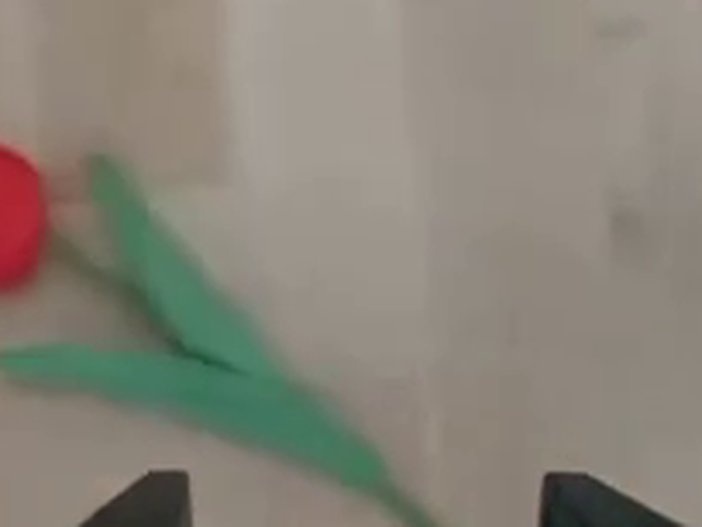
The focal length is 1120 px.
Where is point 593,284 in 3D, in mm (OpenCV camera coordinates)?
(62, 6, 294)

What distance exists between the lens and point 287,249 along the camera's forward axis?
285 millimetres

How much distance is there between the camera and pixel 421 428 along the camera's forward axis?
287 mm

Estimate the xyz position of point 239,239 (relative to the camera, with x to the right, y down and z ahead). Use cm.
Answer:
(-2.9, -0.6, 28.4)

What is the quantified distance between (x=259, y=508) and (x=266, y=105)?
0.339ft

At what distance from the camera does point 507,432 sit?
0.949 feet

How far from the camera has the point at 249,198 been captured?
284mm

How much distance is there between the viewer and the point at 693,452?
295 mm

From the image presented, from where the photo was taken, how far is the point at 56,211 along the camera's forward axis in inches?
10.95

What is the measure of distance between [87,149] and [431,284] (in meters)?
0.095

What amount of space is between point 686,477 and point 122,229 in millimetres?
160

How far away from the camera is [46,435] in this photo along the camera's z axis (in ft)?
0.903

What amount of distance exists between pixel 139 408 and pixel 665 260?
14.2 centimetres

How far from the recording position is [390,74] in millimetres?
290

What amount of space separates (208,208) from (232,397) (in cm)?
4.9

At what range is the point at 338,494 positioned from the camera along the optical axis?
0.929 feet

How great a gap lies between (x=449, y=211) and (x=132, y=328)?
8.7cm

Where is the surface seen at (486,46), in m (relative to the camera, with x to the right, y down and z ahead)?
(0.034, -0.055, 0.293)
